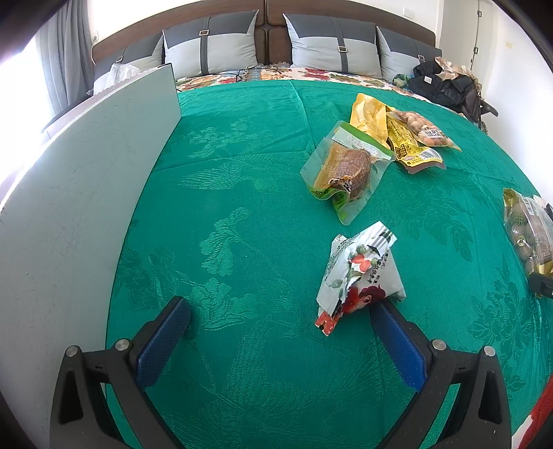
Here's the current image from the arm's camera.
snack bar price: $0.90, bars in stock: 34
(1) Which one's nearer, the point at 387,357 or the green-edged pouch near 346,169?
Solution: The point at 387,357.
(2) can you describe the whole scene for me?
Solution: several small packets are spread out on a shiny green patterned cloth, and a pair of dark gripper fingers with blue pads reaches in from the bottom, right by a white packet with a red floral print. a big white box-like object takes up the left side. in the back there's a brown headboard with grey cushions, plus some dark gear on the right.
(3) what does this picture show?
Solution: it shows a robot gripper reaching toward small packets laid out on a green cloth, with grey cushions and a headboard behind.
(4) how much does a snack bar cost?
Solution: a snack bar costs $0.90.
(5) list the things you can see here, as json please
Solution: ["green patterned cloth", "white packet with red floral print", "clear packet with green edges", "yellow packets", "packet at the right edge", "dark gripper fingers with blue pads", "large white box-like object", "grey cushions with dark straps", "brown headboard", "dark gear in the back"]
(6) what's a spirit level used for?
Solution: it's used to check whether a surface is perfectly horizontal or vertical.
